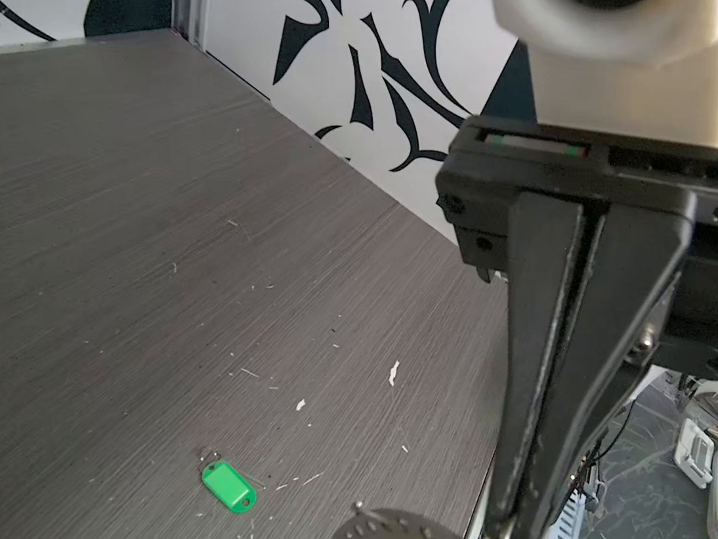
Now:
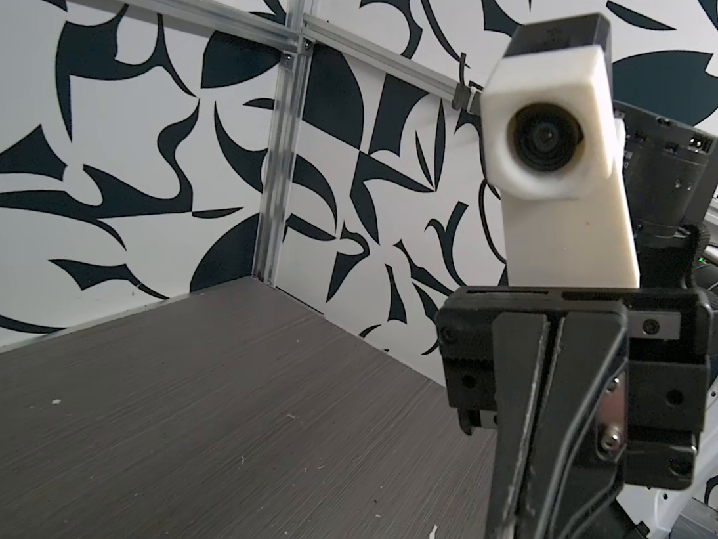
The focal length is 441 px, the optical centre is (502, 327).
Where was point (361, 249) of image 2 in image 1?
[317, 17]
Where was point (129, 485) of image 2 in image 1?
[30, 282]
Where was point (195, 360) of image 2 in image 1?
[102, 134]
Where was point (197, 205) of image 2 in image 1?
out of view
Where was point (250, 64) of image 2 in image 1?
out of view
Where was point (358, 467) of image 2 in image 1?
[313, 291]
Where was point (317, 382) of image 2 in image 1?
[264, 186]
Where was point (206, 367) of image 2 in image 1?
[118, 147]
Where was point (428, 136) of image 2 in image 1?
out of view
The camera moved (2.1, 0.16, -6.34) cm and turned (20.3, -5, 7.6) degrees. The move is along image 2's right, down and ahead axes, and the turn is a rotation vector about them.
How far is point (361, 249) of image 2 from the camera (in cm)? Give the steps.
Match in image 1: (317, 17)
Lens distortion: small, but non-square pixels can throw off triangulation
Depth ≈ 86.4 cm
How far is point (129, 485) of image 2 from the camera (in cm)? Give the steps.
Match in image 1: (30, 282)
Lens distortion: small, but non-square pixels can throw off triangulation
Depth ≈ 46.1 cm
